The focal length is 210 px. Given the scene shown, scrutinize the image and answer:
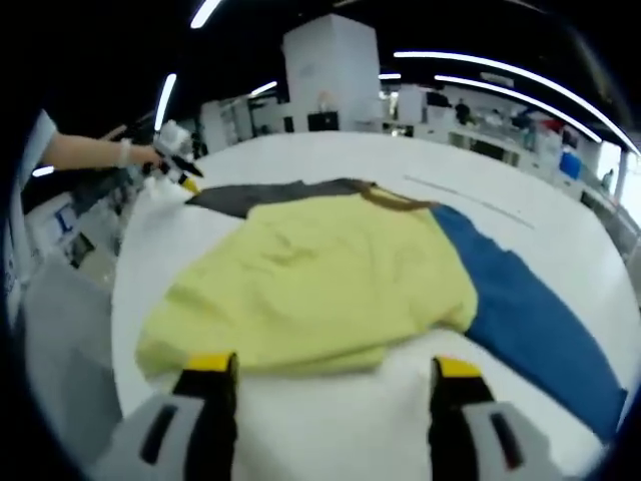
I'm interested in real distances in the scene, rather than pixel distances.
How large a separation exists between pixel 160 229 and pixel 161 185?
76.1cm

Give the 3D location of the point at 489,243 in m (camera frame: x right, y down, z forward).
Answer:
(0.206, -0.022, 0.215)

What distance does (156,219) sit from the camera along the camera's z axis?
0.405m

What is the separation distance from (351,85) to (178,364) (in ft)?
10.321

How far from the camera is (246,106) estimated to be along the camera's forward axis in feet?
14.450

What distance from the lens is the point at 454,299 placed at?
145 mm

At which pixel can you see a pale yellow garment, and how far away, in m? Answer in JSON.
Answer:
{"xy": [321, 287], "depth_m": 0.184}

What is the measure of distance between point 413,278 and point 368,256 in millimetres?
53

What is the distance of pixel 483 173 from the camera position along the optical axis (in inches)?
17.81

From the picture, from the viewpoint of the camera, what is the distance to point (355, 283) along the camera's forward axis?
0.184 m

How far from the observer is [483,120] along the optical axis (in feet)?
10.892

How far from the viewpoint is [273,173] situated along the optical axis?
0.500 metres

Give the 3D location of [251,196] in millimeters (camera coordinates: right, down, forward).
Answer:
(-152, -123, 381)

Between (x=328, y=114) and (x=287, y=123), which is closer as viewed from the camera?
(x=328, y=114)

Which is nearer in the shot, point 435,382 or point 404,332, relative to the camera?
point 435,382

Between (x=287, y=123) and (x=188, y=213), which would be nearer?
(x=188, y=213)

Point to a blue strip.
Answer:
(526, 326)

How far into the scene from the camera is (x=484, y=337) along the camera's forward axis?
129mm

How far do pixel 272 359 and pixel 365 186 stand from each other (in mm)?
305
